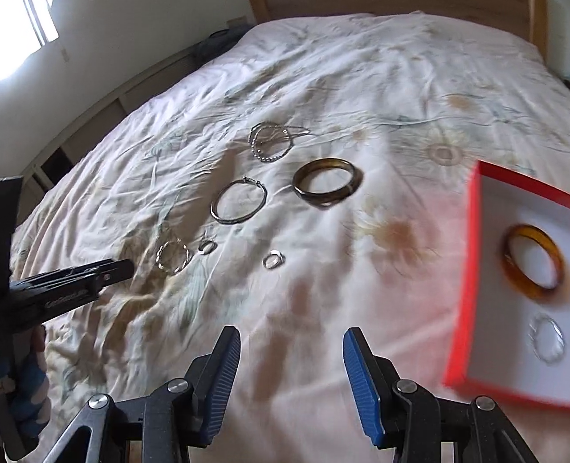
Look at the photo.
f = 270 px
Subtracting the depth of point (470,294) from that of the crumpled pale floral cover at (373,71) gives 38.5 cm.
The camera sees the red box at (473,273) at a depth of 15.2 cm.
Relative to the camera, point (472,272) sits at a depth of 15.5 cm.
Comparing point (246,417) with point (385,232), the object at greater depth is point (385,232).
